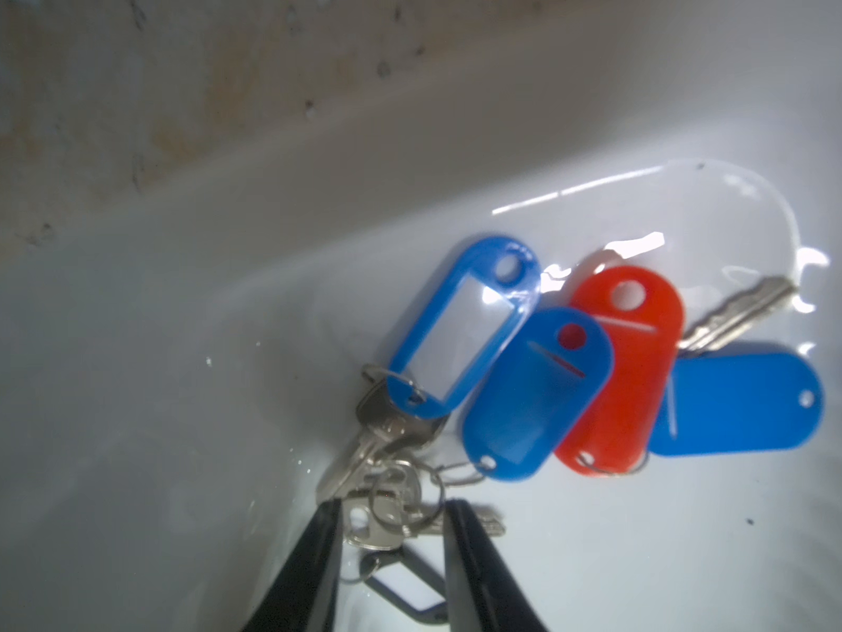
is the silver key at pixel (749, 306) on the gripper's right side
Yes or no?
Yes
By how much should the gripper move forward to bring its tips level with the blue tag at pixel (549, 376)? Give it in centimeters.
Looks like 0.5 centimeters.
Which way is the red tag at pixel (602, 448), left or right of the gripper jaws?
That's right.
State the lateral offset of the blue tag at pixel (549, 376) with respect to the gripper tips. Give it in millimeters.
Roughly 34 millimeters right for the blue tag at pixel (549, 376).
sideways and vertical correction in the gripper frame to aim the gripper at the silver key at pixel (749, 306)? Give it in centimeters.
The alignment correction needed for the silver key at pixel (749, 306) in the gripper frame is 7.8 centimeters right and 5.4 centimeters up.
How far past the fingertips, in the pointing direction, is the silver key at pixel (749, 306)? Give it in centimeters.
1.0 centimeters in the pointing direction.
